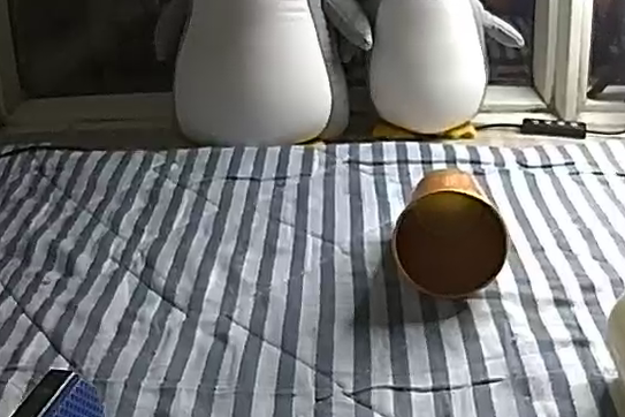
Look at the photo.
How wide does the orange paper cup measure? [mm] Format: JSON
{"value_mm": 75}
